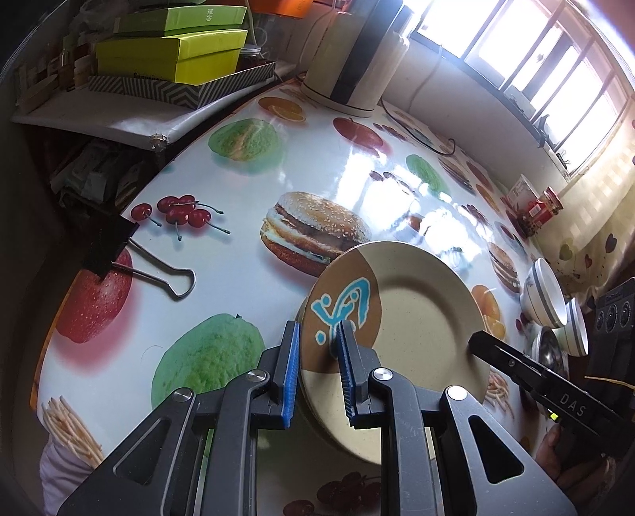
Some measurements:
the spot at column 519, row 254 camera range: 35.6 cm
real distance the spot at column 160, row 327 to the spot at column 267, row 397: 9.7 cm
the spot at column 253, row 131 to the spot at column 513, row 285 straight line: 42.6 cm
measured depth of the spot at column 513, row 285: 28.8 cm
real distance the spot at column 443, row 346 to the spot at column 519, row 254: 38.1 cm
